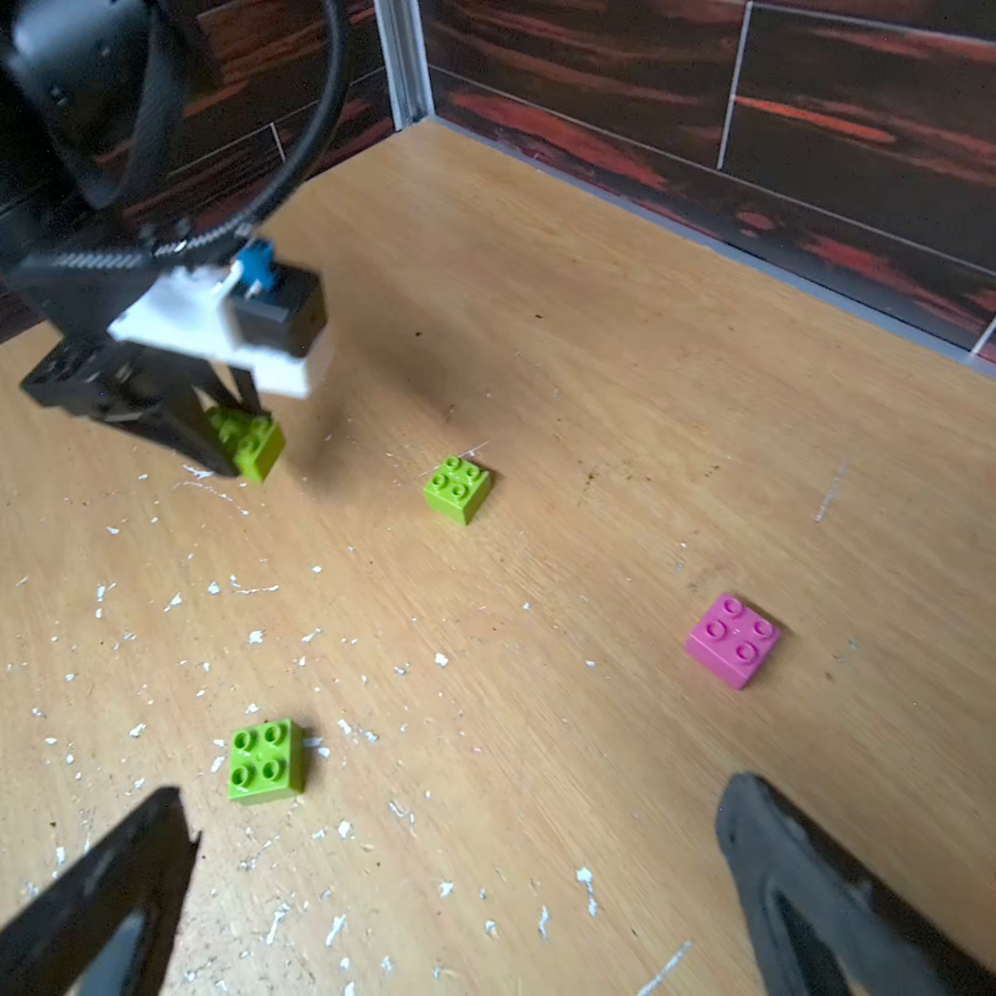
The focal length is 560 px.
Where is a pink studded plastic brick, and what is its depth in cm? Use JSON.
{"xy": [731, 641], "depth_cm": 27.9}
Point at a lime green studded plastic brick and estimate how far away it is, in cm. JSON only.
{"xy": [266, 749], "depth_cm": 28.6}
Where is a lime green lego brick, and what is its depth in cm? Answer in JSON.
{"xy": [250, 433], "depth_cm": 33.8}
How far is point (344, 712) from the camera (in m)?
0.31
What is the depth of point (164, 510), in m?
0.41
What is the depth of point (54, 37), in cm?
20.2
